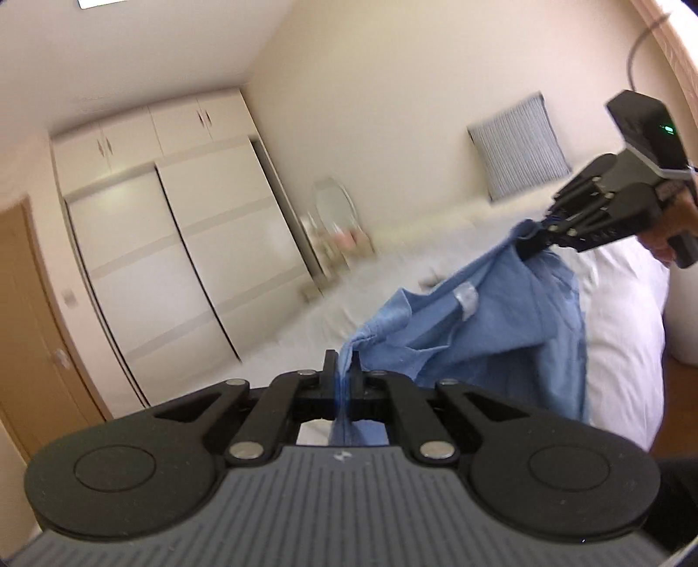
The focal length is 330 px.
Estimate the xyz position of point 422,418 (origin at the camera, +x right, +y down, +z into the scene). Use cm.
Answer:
(1.9, 3.3, 7.3)

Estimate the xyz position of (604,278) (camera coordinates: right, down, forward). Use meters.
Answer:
(0.556, -0.010, 0.543)

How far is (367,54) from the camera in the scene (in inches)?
63.15

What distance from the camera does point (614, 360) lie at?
0.38 meters

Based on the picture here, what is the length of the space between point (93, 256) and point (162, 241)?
0.54 m

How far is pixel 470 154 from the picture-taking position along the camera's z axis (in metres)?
1.45

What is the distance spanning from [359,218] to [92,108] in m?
2.25

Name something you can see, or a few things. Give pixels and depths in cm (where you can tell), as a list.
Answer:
- light blue T-shirt (501, 331)
- oval mirror (333, 209)
- grey pillow (519, 144): 115.9 cm

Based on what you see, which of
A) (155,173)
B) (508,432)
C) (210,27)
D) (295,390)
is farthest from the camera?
(155,173)

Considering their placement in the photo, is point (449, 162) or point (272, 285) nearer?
point (449, 162)

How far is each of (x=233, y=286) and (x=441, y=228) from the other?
155.7 centimetres

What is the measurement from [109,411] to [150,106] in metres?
2.34

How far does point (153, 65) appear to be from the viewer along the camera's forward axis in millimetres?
1684

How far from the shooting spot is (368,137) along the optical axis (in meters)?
1.88

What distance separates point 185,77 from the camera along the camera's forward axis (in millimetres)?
2026

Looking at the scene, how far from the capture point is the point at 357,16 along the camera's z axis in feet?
4.95

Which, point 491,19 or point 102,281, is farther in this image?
point 102,281

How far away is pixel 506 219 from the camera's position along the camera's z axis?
1217 mm
